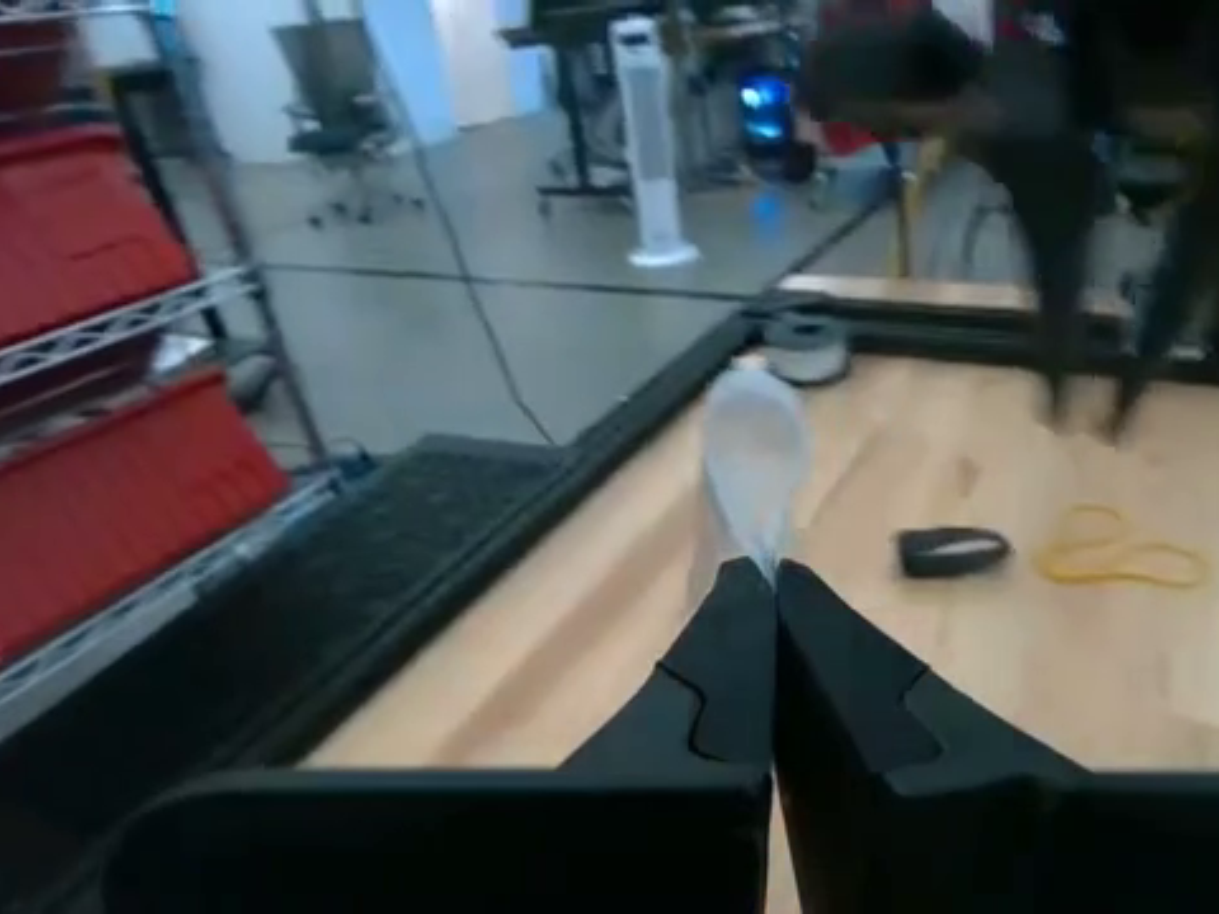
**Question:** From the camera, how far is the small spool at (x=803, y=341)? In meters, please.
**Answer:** Roughly 0.635 m.

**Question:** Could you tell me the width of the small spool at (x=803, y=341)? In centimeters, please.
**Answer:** I'd say 6.4 cm.

